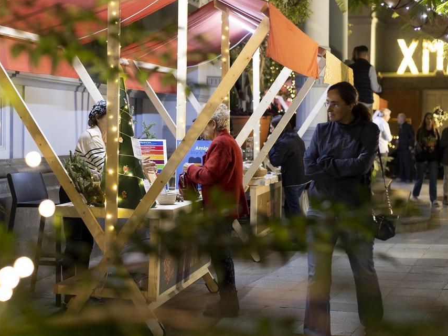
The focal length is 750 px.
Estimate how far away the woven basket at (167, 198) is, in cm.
589.5
